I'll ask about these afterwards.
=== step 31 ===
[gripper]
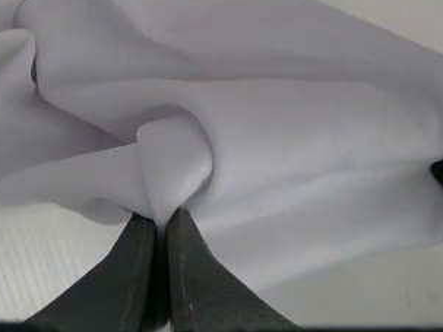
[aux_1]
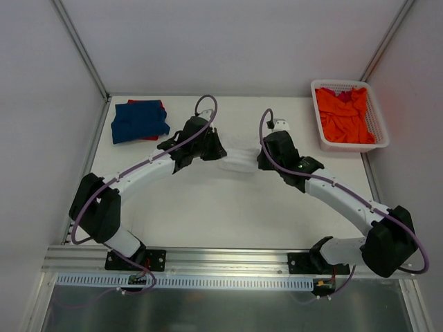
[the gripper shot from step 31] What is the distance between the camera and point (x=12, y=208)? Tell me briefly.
Approximately 26.8 centimeters.
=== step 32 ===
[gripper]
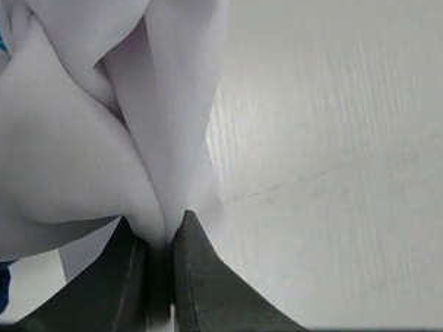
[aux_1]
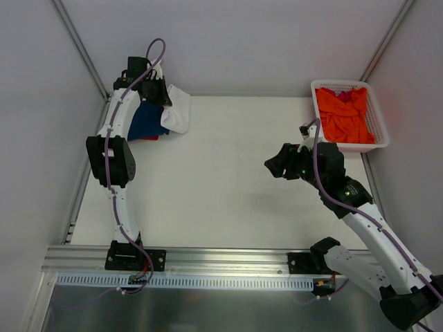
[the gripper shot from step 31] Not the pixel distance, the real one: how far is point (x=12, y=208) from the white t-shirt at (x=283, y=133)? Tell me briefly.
Straight line: 16.0 centimeters.
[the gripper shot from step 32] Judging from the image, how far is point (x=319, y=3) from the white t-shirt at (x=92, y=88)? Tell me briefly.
Somewhere around 23.5 centimeters.
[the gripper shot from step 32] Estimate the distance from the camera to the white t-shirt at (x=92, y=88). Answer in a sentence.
It's about 13.0 centimeters away.
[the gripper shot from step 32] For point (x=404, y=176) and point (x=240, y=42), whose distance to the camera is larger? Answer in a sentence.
I'd go with point (x=404, y=176).
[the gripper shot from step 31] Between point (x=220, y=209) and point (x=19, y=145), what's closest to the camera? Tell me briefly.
Point (x=220, y=209), by the look of it.
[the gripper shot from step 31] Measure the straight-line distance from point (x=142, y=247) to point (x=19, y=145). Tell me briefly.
Around 13.7 centimeters.
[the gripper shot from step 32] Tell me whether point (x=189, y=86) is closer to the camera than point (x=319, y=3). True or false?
True
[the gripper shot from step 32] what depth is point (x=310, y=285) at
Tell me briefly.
36.4 centimeters.
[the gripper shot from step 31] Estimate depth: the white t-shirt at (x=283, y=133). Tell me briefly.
16.3 centimeters.
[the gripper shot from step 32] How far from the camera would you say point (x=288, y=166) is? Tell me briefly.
34.4 centimeters, roughly.
